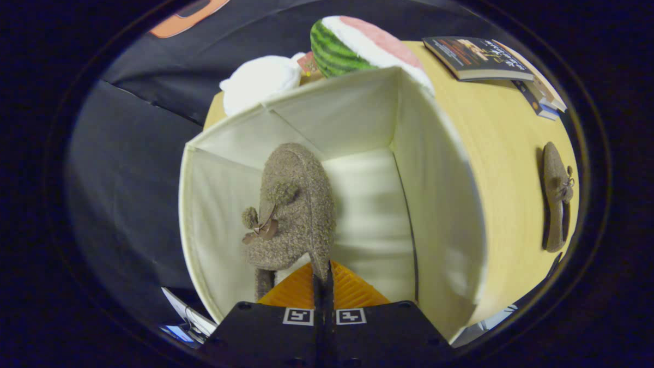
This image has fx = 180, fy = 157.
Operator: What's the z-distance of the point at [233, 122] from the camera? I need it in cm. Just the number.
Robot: 12.8
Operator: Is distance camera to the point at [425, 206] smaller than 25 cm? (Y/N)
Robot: Y
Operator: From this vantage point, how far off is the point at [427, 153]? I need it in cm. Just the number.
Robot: 10.6
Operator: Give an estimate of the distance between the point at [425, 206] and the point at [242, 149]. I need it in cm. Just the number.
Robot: 19.1
